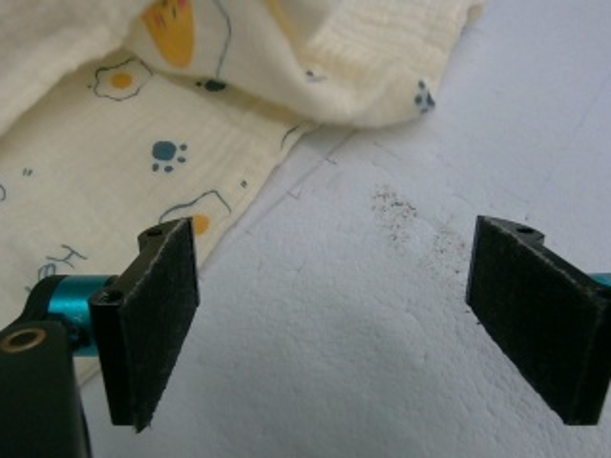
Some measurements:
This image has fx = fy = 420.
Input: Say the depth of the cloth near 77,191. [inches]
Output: 6.1 inches.
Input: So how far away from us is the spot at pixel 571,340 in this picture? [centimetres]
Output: 6.4 centimetres.
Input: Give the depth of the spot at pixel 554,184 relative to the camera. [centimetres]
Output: 17.0 centimetres.
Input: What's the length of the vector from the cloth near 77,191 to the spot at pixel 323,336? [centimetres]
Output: 10.7 centimetres.
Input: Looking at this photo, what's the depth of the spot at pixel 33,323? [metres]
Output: 0.065 metres.
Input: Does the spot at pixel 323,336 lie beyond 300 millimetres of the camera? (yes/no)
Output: No.
